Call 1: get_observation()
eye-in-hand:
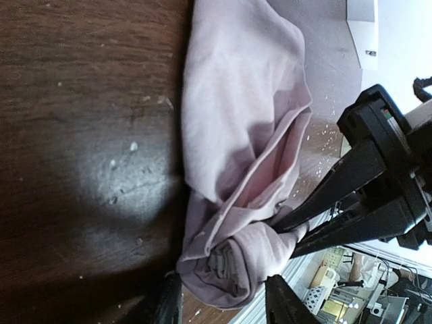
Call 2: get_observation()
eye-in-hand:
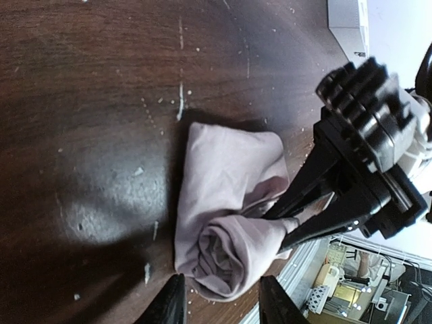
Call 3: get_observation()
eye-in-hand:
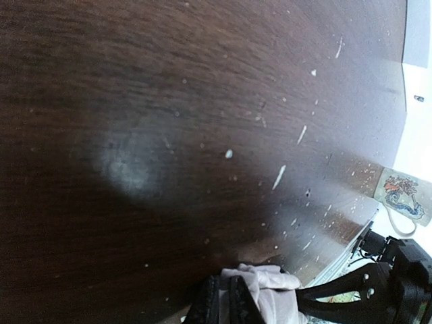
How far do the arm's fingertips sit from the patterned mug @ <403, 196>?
Approximately 17.1 in
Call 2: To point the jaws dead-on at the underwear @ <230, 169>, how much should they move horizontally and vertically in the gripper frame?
Right: 0.1 in; up: 1.5 in
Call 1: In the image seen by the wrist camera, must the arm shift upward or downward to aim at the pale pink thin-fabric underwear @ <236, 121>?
Up
